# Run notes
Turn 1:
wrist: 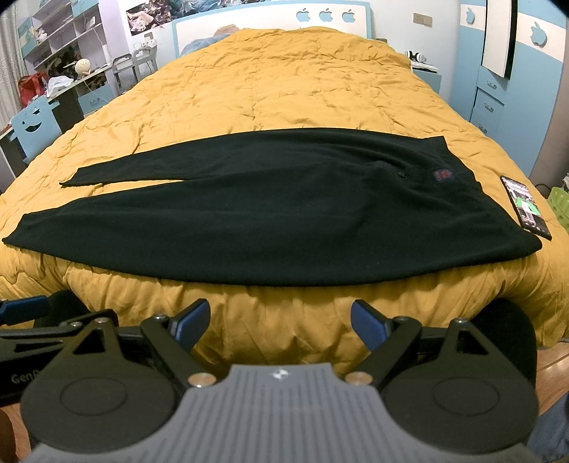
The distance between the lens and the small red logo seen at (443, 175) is 34.3 centimeters.
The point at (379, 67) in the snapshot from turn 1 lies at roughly 106.3 centimeters from the camera.
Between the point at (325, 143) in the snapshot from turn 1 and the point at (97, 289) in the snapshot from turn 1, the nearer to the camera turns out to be the point at (97, 289) in the snapshot from turn 1.
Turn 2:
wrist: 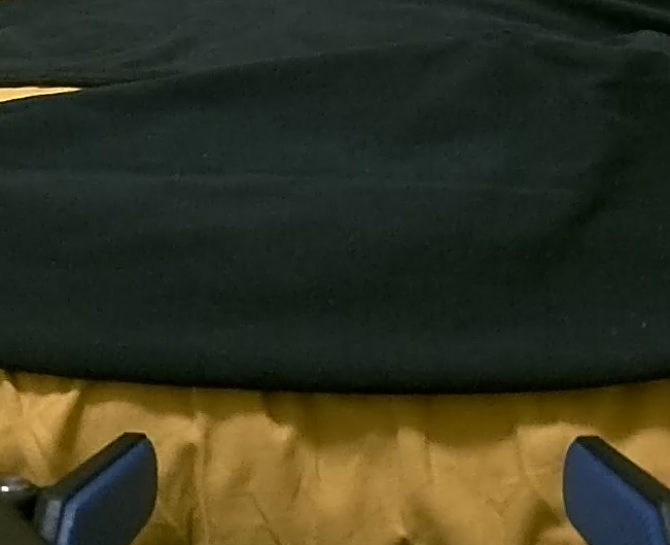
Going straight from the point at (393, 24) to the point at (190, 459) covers 28.5 centimeters.
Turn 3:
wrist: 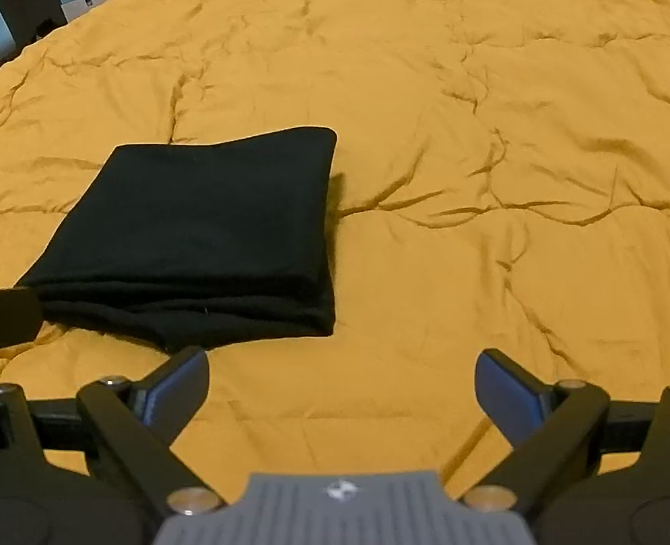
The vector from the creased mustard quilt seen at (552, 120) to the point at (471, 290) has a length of 22.8 centimeters.
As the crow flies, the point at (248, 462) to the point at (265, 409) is 3.4 centimeters.
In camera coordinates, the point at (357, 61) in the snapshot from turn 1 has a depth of 117.1 centimeters.
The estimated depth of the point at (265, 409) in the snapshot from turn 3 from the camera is 26.4 centimeters.
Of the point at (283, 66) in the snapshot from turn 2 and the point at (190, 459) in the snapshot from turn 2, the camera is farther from the point at (283, 66) in the snapshot from turn 2.
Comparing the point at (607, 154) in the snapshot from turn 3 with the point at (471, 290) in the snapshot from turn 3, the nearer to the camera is the point at (471, 290) in the snapshot from turn 3.
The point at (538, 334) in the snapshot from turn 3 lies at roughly 27.8 centimeters from the camera.
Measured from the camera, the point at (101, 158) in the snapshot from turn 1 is 59.1 centimeters away.
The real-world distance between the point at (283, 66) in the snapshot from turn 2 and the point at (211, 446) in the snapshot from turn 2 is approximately 20.0 centimeters.
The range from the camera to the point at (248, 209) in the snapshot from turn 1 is 33.5 centimeters.
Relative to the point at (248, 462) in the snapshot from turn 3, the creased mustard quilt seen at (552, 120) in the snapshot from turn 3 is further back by 19.2 centimeters.
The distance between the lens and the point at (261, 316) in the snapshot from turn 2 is 28.5 centimeters.
